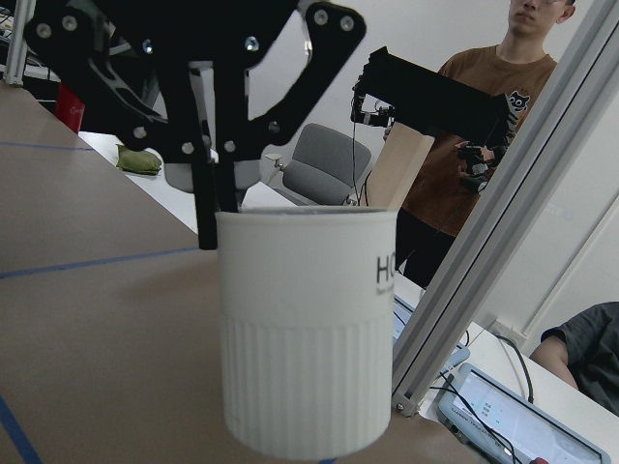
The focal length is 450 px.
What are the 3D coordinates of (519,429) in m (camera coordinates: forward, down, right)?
(0.793, 0.355, 0.372)

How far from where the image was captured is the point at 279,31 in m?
0.180

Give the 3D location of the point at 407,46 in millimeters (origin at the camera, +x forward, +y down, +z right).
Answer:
(2502, -1029, 542)

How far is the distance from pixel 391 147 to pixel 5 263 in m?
0.947

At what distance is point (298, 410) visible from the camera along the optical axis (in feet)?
0.578

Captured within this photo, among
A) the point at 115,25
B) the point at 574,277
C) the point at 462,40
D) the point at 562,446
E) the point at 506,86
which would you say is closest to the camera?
the point at 115,25

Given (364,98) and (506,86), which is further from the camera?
(506,86)

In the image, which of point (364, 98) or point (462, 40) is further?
point (462, 40)

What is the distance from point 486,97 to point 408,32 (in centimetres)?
161.8

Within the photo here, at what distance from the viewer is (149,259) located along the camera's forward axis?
2.197 ft

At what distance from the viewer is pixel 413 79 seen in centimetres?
117.6

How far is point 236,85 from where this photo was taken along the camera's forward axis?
18.4 centimetres

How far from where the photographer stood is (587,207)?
6.864 ft

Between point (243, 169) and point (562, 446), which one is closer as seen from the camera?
point (243, 169)

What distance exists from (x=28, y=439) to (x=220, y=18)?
370 millimetres

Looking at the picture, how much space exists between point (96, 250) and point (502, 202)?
539mm

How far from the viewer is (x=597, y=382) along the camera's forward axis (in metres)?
1.278

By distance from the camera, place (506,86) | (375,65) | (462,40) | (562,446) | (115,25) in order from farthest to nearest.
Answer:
(462,40)
(506,86)
(375,65)
(562,446)
(115,25)

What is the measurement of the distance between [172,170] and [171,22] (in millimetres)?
59

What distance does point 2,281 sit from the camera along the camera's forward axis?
509 mm

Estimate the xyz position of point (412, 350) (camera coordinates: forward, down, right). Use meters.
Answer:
(0.562, 0.151, 0.128)

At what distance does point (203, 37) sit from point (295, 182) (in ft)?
8.028

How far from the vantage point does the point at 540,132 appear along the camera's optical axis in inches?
18.25
